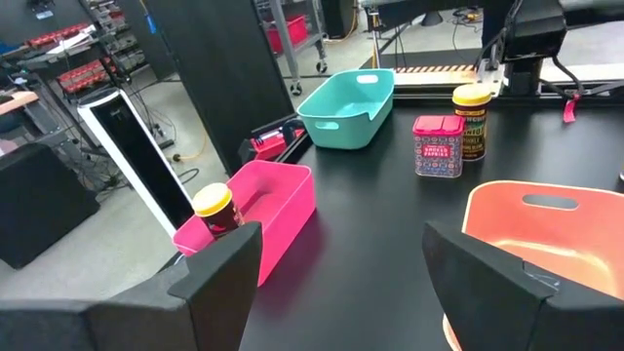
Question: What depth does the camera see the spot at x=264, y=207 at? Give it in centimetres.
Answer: 51.7cm

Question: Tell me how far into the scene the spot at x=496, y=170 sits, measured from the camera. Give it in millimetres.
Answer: 460mm

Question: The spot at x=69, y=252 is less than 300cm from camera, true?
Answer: Yes

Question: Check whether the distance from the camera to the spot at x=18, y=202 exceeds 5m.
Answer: No

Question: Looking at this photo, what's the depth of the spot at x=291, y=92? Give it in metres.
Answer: 3.220m

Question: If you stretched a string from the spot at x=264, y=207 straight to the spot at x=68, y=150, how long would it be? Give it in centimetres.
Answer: 281.9cm

